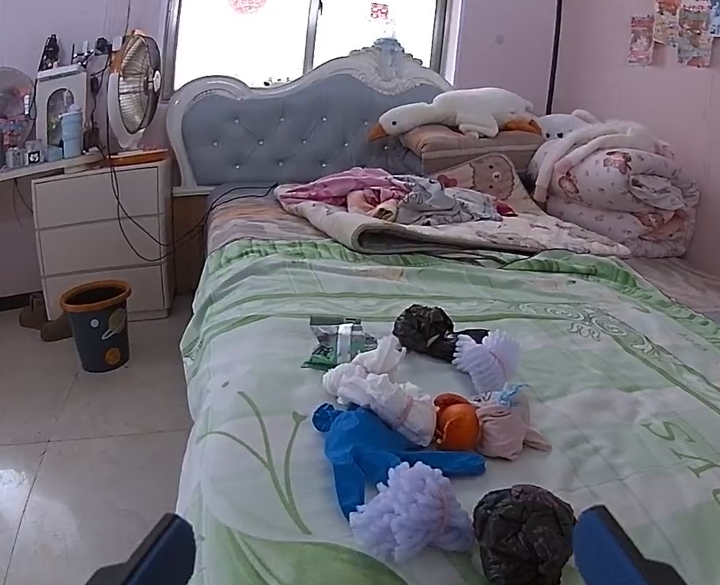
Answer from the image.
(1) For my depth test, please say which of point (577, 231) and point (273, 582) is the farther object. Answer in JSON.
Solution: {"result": "point (577, 231)"}
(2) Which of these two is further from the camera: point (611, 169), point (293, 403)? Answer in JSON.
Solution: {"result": "point (611, 169)"}
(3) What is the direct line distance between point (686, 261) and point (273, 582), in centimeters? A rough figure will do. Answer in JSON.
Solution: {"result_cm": 204}
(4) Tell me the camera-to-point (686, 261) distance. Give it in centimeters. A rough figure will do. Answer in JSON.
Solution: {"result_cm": 166}
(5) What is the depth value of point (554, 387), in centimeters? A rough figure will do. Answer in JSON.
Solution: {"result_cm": 50}
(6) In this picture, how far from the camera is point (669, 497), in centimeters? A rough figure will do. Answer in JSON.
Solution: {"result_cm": 32}
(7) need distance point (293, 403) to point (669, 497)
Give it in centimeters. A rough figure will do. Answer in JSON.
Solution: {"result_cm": 36}
